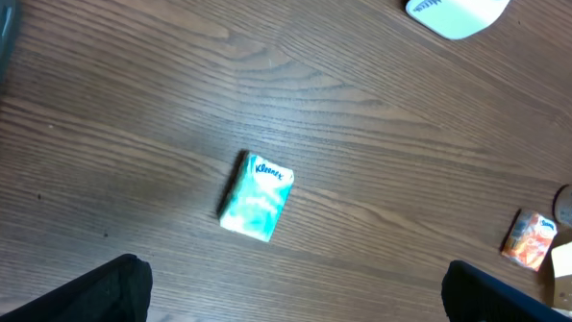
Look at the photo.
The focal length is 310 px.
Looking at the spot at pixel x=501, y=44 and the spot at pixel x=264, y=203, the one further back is the spot at pixel x=501, y=44.
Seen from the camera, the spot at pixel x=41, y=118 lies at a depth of 10.4 inches.
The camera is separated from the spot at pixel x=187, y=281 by 12.4 inches.
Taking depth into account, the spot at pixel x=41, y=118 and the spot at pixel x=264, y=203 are 8.0 inches apart.
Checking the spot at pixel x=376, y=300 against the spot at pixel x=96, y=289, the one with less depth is the spot at pixel x=96, y=289.
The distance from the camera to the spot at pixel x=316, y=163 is 13.6 inches.
